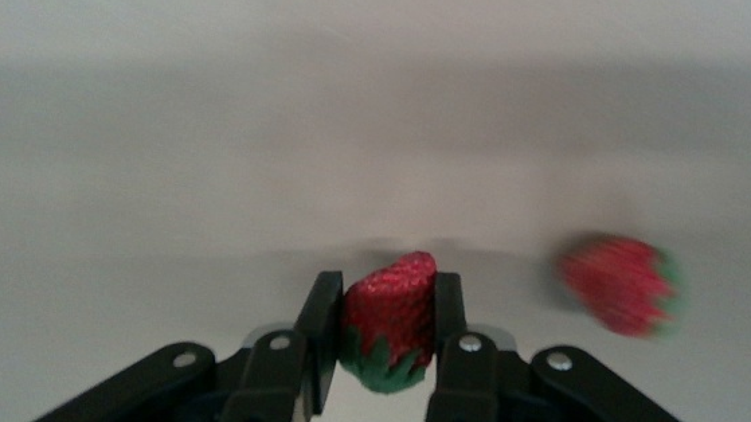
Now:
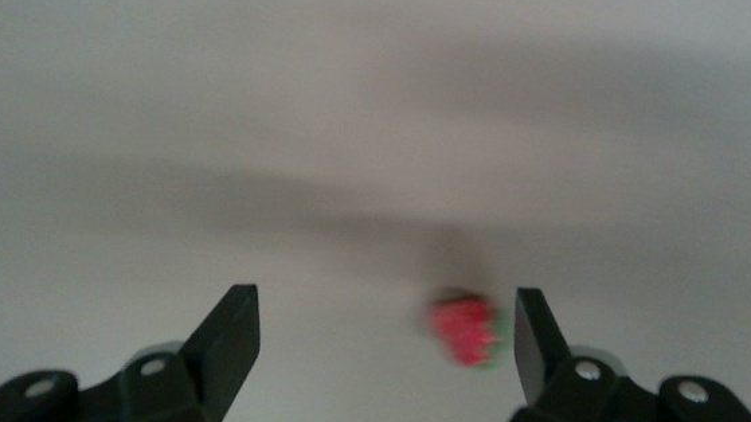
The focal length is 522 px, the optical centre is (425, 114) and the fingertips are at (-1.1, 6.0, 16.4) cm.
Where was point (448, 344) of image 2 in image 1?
[595, 309]
